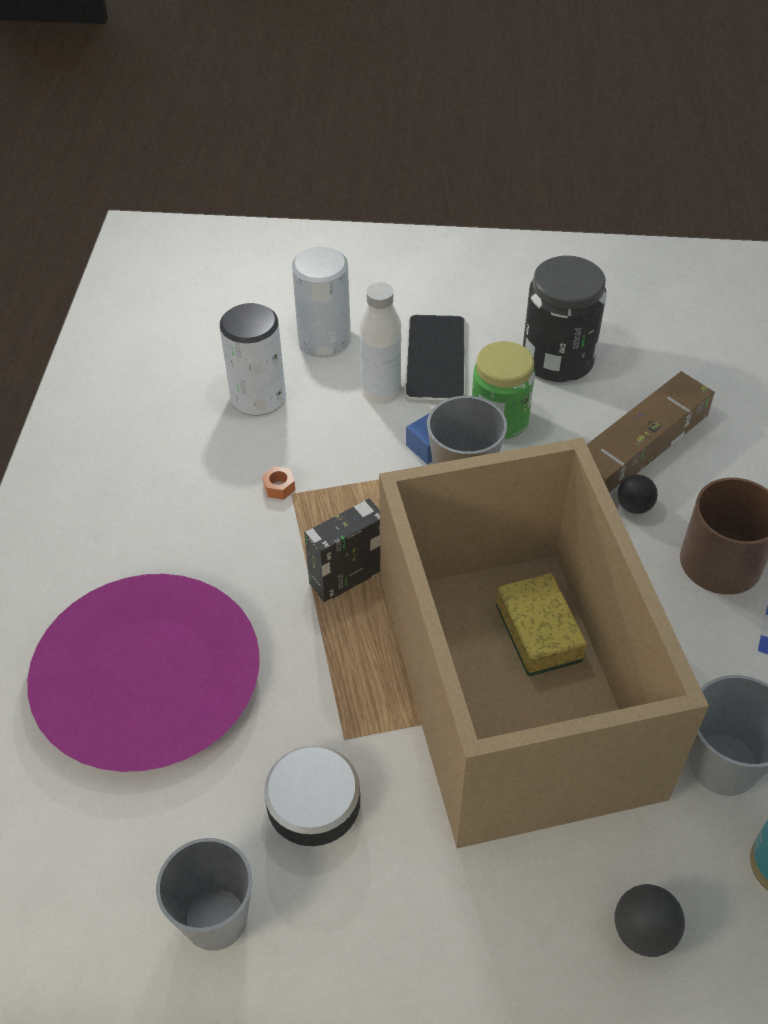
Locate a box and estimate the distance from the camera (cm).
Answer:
(344,550), 114.4 cm

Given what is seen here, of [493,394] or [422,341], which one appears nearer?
[493,394]

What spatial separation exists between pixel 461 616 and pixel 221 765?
282 mm

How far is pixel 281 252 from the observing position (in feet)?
5.11

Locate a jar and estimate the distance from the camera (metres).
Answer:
(506, 382), 1.260 metres

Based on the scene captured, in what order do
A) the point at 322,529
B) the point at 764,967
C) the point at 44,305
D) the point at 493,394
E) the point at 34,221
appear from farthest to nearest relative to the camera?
the point at 34,221 → the point at 44,305 → the point at 493,394 → the point at 322,529 → the point at 764,967

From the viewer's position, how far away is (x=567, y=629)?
1.12 m

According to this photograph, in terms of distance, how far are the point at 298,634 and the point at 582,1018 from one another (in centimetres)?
44.4

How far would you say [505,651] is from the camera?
1.15m

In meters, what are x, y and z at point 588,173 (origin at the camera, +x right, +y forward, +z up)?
(0.489, 2.759, 0.810)

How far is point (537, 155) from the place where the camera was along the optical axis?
2808 mm

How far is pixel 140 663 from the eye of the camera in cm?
114.0

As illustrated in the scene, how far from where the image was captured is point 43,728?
1.08 metres

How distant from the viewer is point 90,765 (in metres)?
1.05

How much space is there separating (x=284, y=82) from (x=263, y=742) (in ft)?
7.76

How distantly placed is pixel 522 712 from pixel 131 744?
37.0cm

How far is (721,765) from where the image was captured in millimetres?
996

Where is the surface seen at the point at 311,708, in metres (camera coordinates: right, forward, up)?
(-0.070, 1.111, -0.189)

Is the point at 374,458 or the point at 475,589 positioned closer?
the point at 475,589
